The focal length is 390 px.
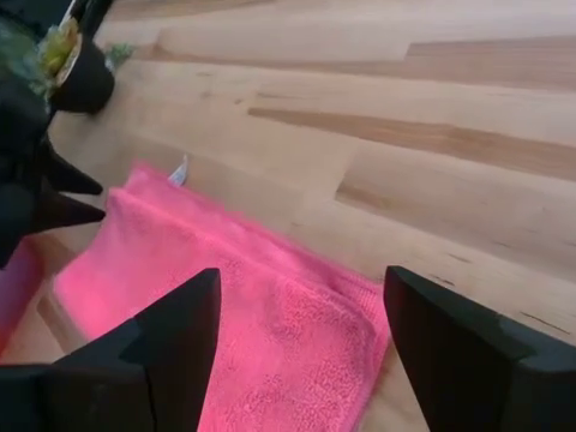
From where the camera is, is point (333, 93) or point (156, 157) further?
point (156, 157)

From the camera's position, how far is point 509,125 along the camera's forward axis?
209mm

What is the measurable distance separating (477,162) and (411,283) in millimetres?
145

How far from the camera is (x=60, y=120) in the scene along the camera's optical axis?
55.2 cm

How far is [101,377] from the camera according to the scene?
4.5cm

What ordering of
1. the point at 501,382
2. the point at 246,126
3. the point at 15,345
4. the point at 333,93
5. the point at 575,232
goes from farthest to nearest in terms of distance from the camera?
the point at 15,345, the point at 246,126, the point at 333,93, the point at 575,232, the point at 501,382

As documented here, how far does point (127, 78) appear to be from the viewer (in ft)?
1.559

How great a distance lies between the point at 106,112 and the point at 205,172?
235mm

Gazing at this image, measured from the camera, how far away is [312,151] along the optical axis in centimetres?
27.5

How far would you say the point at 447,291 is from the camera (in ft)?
0.288

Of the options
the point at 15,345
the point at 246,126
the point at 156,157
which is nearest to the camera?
the point at 246,126

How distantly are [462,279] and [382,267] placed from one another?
1.64 inches

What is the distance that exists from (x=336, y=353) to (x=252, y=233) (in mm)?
104

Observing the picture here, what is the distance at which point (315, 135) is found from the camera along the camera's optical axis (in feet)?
0.914

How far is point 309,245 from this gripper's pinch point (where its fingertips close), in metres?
0.143

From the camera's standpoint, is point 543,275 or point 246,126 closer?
point 543,275

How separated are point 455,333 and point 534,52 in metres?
0.205

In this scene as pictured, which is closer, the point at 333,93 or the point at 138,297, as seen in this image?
the point at 333,93

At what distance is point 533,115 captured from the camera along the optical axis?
0.668ft

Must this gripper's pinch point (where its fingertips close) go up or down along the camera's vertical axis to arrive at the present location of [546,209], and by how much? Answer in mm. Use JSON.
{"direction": "up", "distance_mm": 22}

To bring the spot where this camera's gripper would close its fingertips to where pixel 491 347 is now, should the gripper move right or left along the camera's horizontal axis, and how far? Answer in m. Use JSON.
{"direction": "right", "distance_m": 0.028}

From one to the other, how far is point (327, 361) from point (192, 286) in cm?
14.9

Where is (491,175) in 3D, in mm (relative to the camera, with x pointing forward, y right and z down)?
(205, 105, -21)

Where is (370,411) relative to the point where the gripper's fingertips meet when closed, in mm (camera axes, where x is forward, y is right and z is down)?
(90, 37, 80)

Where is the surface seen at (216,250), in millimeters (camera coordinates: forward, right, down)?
(293, -55, 26)

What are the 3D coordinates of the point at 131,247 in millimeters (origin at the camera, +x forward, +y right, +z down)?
(354, -146, 30)

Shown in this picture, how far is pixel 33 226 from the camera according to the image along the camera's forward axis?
1.091 feet
